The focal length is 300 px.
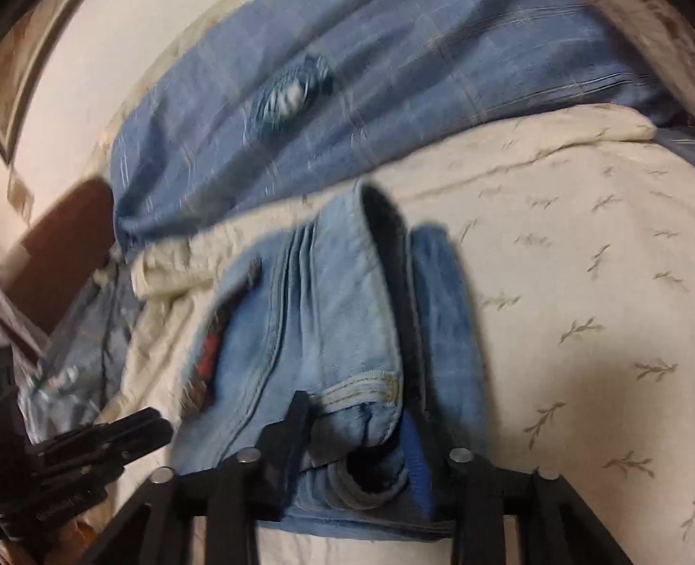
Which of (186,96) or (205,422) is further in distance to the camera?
(186,96)

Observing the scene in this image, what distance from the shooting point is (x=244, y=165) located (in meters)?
0.43

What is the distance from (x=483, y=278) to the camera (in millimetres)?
178

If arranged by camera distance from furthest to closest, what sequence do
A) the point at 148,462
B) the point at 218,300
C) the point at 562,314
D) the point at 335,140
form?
the point at 335,140 → the point at 148,462 → the point at 218,300 → the point at 562,314

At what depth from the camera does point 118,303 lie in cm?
47.3

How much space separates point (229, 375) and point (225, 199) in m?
0.40

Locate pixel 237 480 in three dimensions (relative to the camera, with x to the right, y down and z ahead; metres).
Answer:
(-0.029, 0.049, 0.060)

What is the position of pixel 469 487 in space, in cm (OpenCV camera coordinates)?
(3.0, 5.0, 5.6)

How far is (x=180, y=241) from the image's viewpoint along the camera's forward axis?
1.649ft

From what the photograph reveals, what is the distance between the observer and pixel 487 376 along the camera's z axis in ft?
0.44

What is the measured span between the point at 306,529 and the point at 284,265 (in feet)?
0.51

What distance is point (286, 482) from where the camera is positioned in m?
0.06

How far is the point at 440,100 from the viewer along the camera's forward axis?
31.6 centimetres

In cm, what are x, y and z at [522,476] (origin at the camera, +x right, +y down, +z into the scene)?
(4.9, 5.2, 5.9)

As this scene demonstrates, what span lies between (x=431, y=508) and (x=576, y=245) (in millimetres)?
178

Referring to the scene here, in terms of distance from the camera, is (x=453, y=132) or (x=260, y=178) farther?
(x=260, y=178)

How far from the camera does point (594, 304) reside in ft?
0.40

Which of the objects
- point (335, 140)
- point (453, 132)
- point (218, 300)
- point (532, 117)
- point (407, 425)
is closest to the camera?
point (407, 425)

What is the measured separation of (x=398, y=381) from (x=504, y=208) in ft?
0.59

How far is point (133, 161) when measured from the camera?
0.48 m

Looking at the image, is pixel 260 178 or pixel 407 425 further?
pixel 260 178

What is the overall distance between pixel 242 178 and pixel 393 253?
14.97 inches

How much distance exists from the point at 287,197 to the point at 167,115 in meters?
0.34
